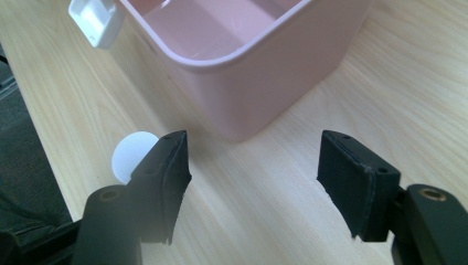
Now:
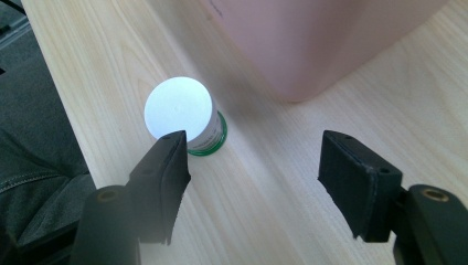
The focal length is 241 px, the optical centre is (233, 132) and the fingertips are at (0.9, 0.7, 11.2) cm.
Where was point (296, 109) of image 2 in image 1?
[242, 146]
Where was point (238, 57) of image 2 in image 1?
[194, 107]
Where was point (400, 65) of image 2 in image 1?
[321, 103]
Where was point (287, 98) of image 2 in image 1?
[235, 138]
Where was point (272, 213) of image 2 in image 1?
[227, 237]
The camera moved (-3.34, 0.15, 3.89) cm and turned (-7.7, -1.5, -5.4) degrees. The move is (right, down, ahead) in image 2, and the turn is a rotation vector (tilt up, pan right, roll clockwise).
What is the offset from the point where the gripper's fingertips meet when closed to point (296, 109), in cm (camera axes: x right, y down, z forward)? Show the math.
Match in image 1: (242, 146)
Lens distortion: small
Corrected for the turn = (242, 146) rotated by (7.7, 1.5, 5.4) degrees = (249, 115)
Shift in x = 249 − 296 = -47 px
Pixels from centre = 249 − 233 = 16 px
Depth = (focal length × move right − pixels from centre × move ahead) ÷ shift = (241 × (-3.34) − 16 × 3.89) ÷ (-47) = (-804.94 − 62.24) ÷ (-47) = -867.18 ÷ (-47) = 18.5 cm
Right of the camera = (x − centre x) × depth ÷ focal length = (296 − 233) × 18.5 ÷ 241 = 4.8 cm
Down from the camera = (y − centre y) × depth ÷ focal length = (109 − 132) × 18.5 ÷ 241 = -1.8 cm
From the fingertips = (right, down, depth) − fingertips = (4.8, -1.8, 18.5) − (0.9, 0.7, 11.2) = (3.9, -2.5, 7.3) cm
Is that point where the fingertips would close? no
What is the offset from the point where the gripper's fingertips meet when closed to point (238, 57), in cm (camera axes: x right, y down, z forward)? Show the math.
Match in image 1: (194, 107)
Lens distortion: small
Corrected for the turn = (194, 107) rotated by (7.7, 1.5, 5.4) degrees = (204, 70)
Shift in x = 204 − 238 = -34 px
Pixels from centre = 204 − 233 = -29 px
Depth = (focal length × move right − pixels from centre × move ahead) ÷ shift = (241 × (-3.34) − (-29) × 3.89) ÷ (-34) = (-804.94 − (-112.81)) ÷ (-34) = -692.13 ÷ (-34) = 20.4 cm
Right of the camera = (x − centre x) × depth ÷ focal length = (238 − 233) × 20.4 ÷ 241 = 0.4 cm
Down from the camera = (y − centre y) × depth ÷ focal length = (57 − 132) × 20.4 ÷ 241 = -6.3 cm
From the fingertips = (right, down, depth) − fingertips = (0.4, -6.3, 20.4) − (0.9, 0.7, 11.2) = (-0.5, -7.0, 9.2) cm
Is that point where the fingertips would close? no
